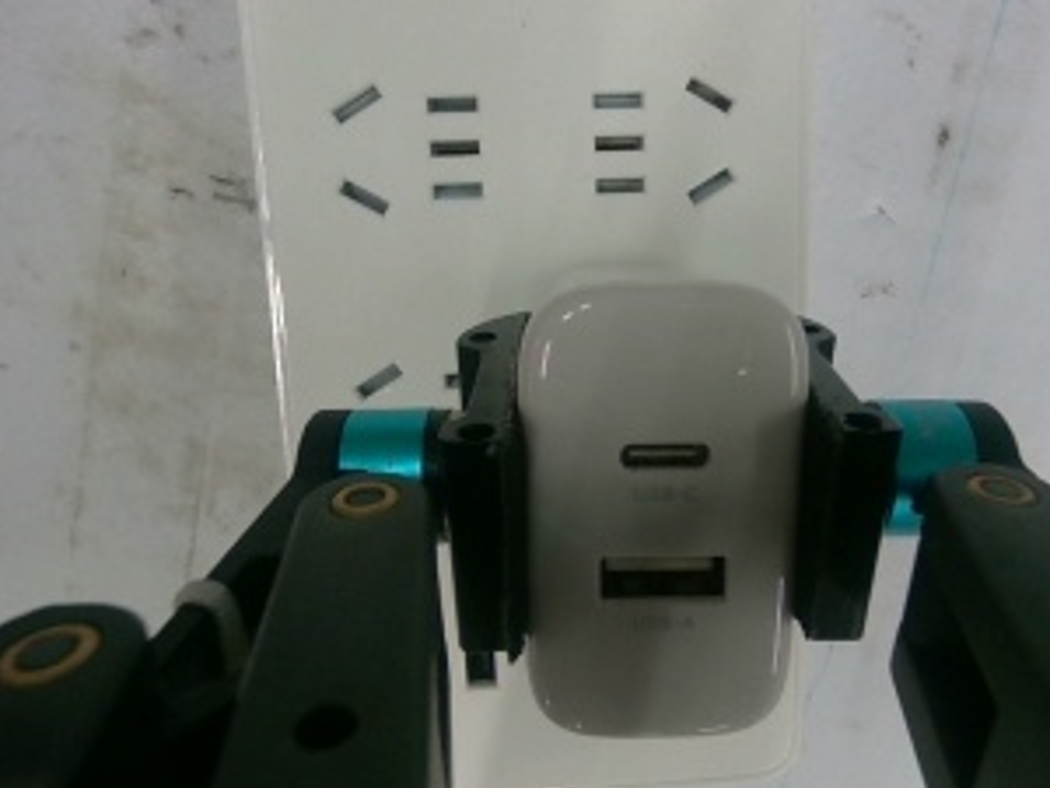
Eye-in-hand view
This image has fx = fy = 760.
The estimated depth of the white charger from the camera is 9 centimetres.
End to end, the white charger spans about 6 centimetres.
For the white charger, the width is 3 centimetres.
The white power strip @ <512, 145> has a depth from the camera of 12 centimetres.
